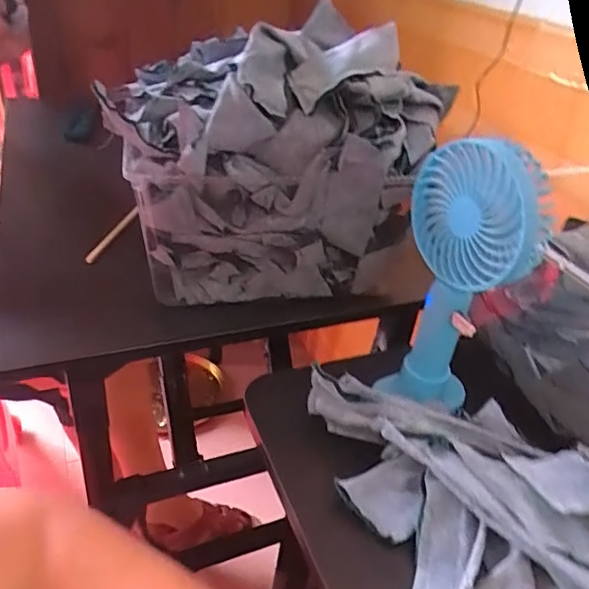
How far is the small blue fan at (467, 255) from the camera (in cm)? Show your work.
Edges: (502, 138), (450, 412)
True span ~ 21.0 cm
Span in the image = sqrt((502 - 450)**2 + (412 - 138)**2) = 279 px
Focal length ~ 540 px
Distance = focal length * true span / span in the image = 540 * 21.0 / 279 = 40.6 cm
